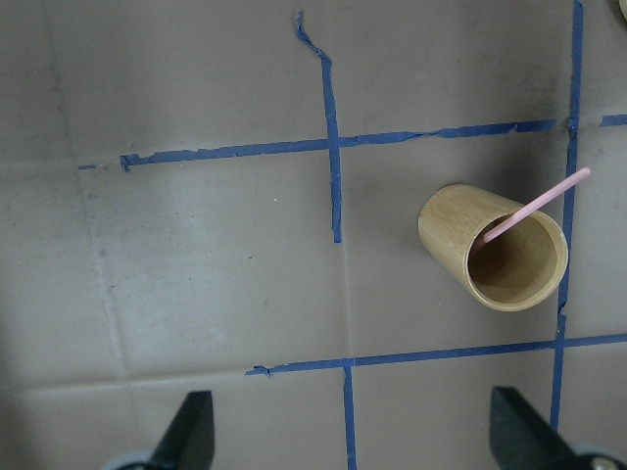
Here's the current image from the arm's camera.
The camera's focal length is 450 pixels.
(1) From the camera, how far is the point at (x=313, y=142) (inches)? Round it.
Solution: 17 inches.
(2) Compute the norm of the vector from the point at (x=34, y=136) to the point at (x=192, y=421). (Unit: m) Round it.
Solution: 0.41 metres.
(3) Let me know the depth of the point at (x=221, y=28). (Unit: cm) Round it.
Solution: 41 centimetres.
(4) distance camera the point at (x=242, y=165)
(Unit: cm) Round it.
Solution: 44 centimetres.
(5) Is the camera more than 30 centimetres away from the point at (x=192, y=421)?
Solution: No.
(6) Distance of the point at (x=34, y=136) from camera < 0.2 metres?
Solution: No.
